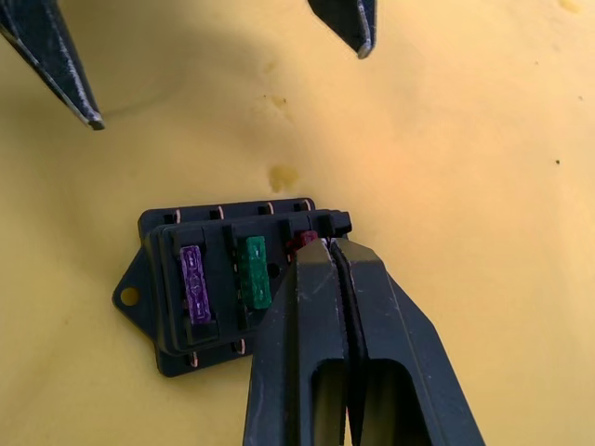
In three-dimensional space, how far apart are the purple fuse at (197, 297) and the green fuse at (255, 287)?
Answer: 1.8 centimeters
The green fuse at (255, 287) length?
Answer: 2.3 centimeters
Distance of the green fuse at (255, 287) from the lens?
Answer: 11.4 centimeters
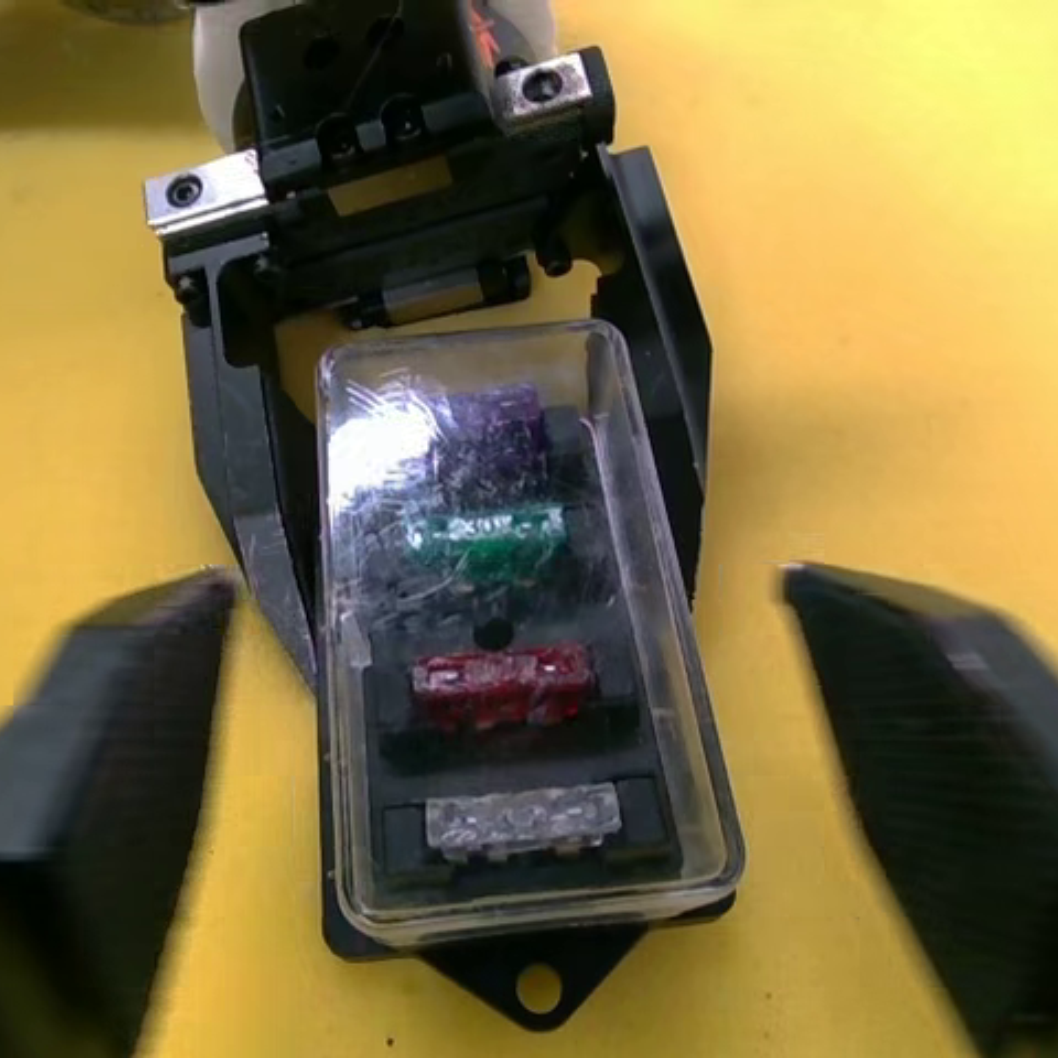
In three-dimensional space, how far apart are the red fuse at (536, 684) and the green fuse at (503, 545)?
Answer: 2.1 centimeters
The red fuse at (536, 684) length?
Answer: 2.3 centimeters
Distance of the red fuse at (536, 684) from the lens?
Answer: 11.0 centimeters
